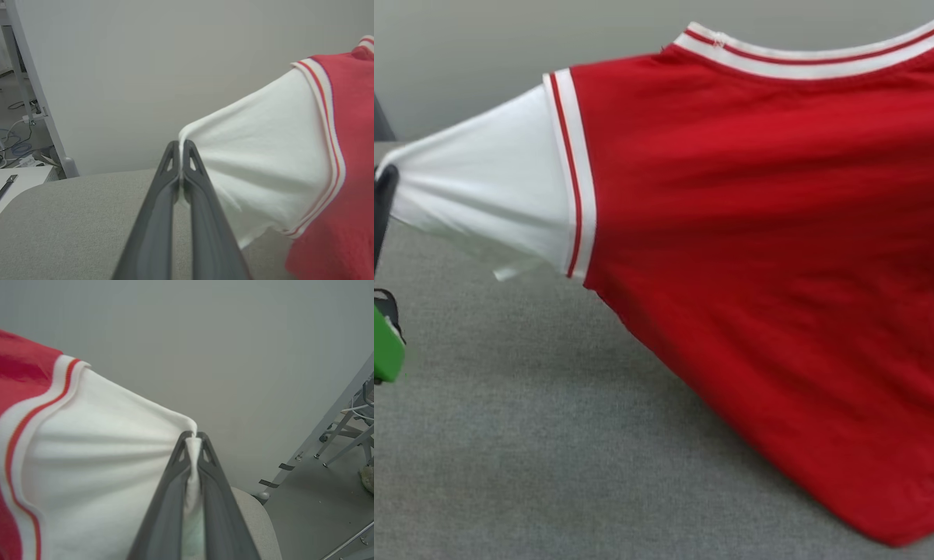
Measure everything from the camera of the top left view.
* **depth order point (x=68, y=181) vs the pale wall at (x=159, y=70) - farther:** the pale wall at (x=159, y=70)
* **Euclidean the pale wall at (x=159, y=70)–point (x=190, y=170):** 54.7 cm
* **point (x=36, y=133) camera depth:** 127.6 cm
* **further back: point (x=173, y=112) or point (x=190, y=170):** point (x=173, y=112)
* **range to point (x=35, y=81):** 53.1 cm
